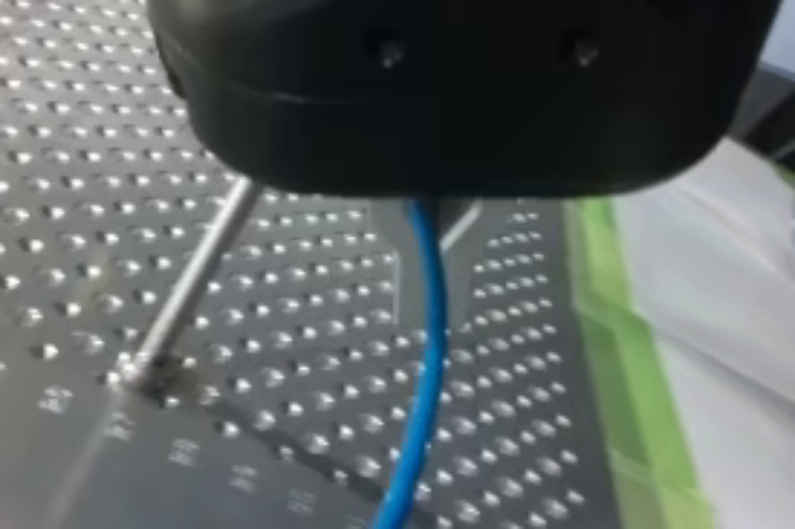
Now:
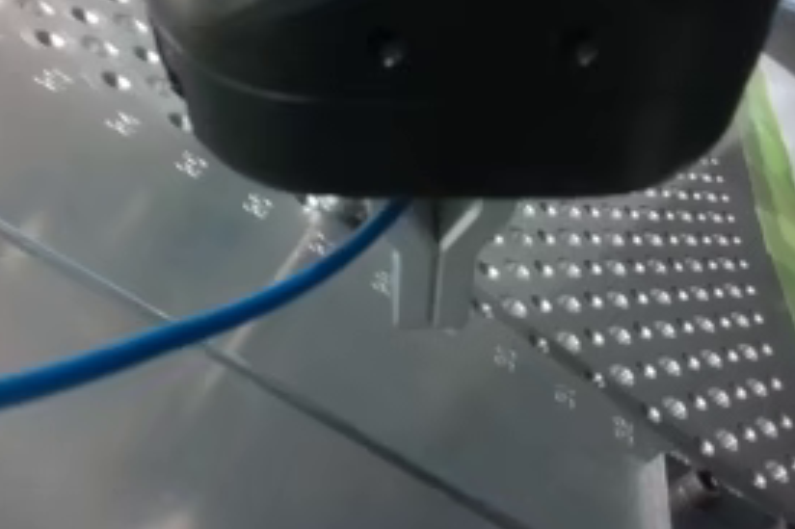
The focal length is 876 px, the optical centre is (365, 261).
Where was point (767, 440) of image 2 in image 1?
[556, 523]
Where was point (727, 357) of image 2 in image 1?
[521, 439]
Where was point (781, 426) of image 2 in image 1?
[570, 503]
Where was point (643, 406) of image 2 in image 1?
[432, 517]
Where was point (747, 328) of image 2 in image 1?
[547, 400]
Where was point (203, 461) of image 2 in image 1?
out of view
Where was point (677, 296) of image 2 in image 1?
[480, 384]
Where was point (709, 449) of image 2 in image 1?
out of view
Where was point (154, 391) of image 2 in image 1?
out of view
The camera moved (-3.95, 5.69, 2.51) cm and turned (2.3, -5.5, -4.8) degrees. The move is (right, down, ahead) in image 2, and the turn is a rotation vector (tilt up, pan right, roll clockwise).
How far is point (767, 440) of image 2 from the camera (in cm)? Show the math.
Same point in image 1: (556, 523)
Lens distortion: small
Without the rotation = (556, 523) rotated by (-2.3, 5.5, 4.8) degrees = (624, 588)
Parallax in y = 588 - 440 = 148 px
Pixels from centre = 588 - 261 = 327 px
Depth = (focal length * move down - pixels from centre * move ahead) / parallax = (876 * 5.69 - 327 * 2.51) / 148 = (4984.44 - 820.77) / 148 = 4163.67 / 148 = 28.1 cm
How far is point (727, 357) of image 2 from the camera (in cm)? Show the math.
Same point in image 1: (521, 439)
Lens distortion: small
Without the rotation = (521, 439) rotated by (-2.3, 5.5, 4.8) degrees = (594, 497)
Parallax in y = 497 - 357 = 140 px
Pixels from centre = 497 - 261 = 236 px
Depth = (focal length * move down - pixels from centre * move ahead) / parallax = (876 * 5.69 - 236 * 2.51) / 140 = (4984.44 - 592.36) / 140 = 4392.08 / 140 = 31.4 cm
